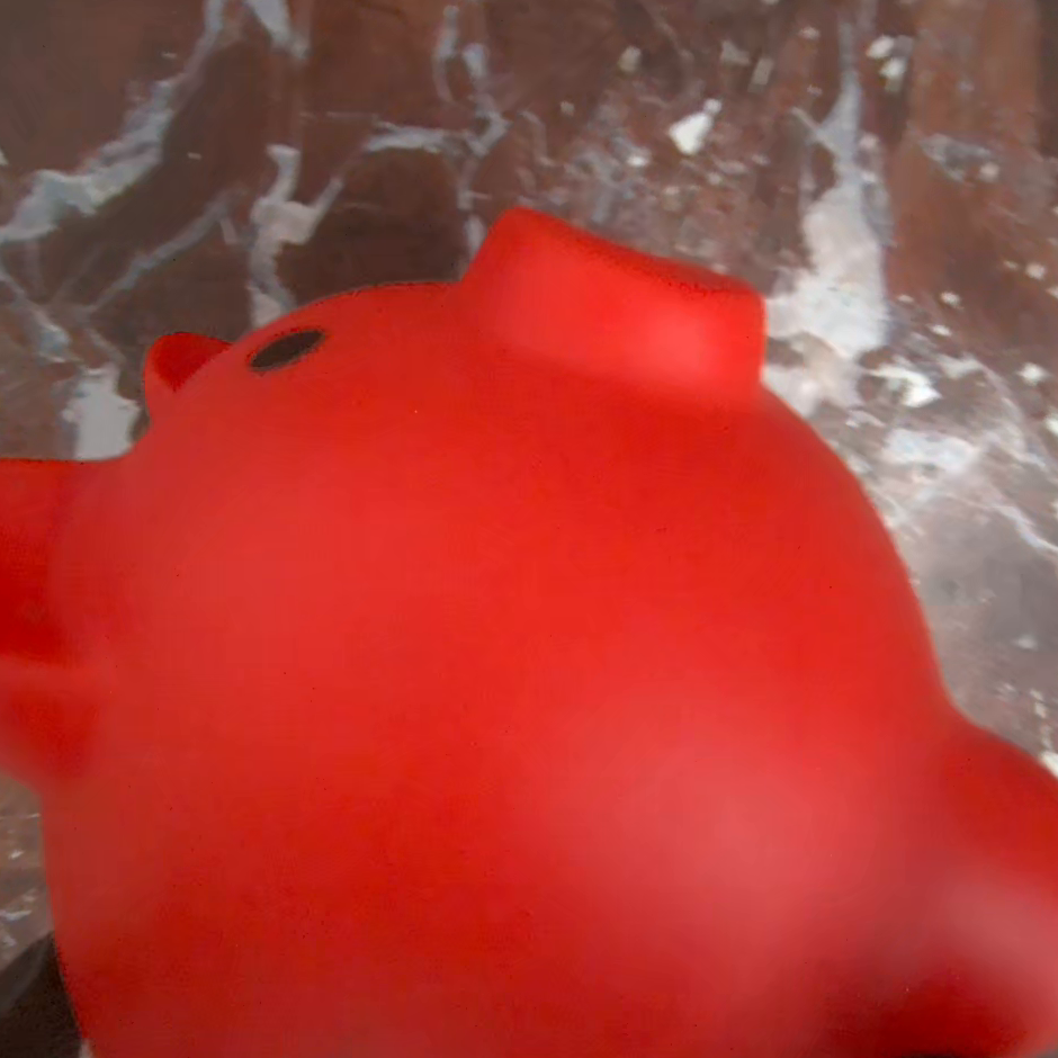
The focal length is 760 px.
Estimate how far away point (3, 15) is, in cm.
12.8
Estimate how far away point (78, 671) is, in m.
0.062
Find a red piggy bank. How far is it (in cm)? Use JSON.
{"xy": [508, 695], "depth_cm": 5.4}
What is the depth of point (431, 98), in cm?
13.0
